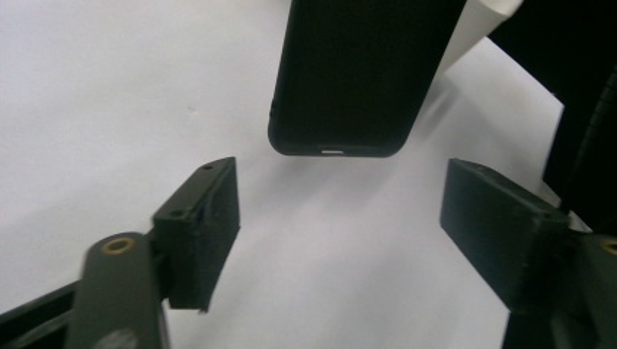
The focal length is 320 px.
the spot at (517, 285) observed depth: 7 centimetres
distance from the spot at (368, 19) to the spot at (9, 240): 18 centimetres
camera-to-spot at (163, 250) distance: 7 centimetres
the spot at (185, 79) vs the spot at (368, 19) nearer camera: the spot at (368, 19)
the spot at (517, 285) to the spot at (219, 297) straight line: 13 centimetres
the spot at (219, 297) depth from viewpoint: 15 centimetres
